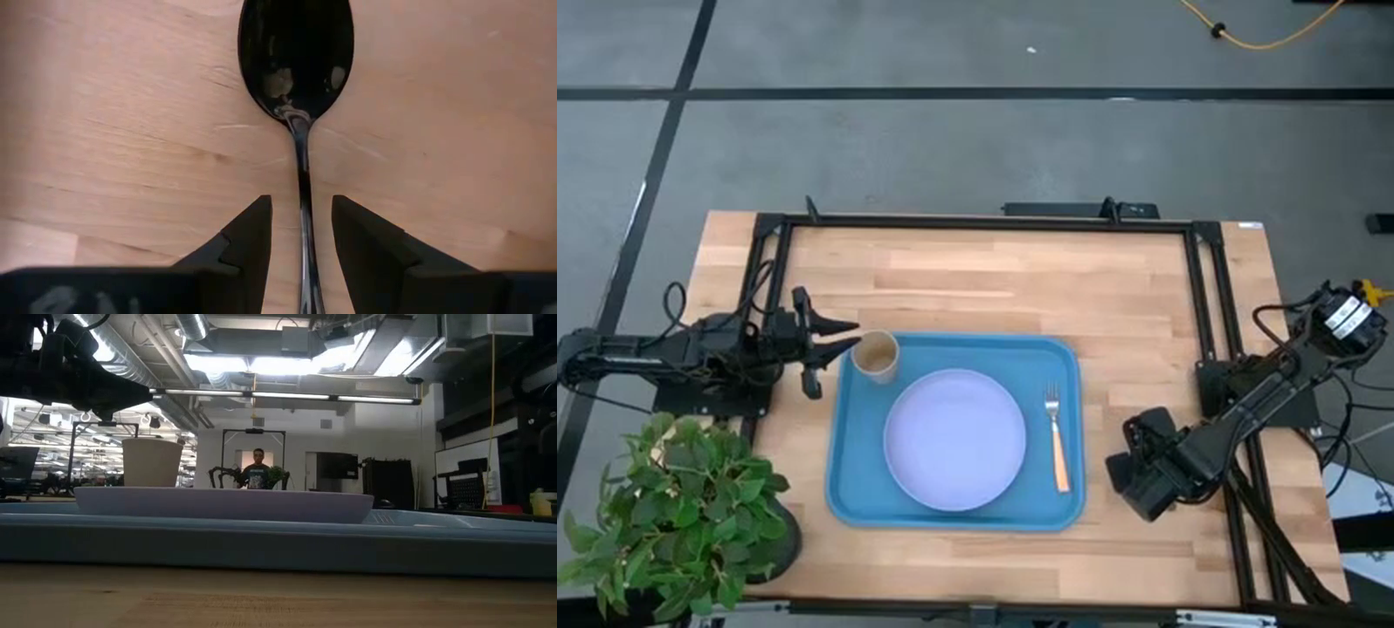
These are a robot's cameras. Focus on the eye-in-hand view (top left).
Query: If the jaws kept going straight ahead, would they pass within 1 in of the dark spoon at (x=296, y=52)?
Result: No
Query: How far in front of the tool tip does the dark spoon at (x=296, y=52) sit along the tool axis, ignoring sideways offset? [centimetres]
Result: Approx. 1.2 cm
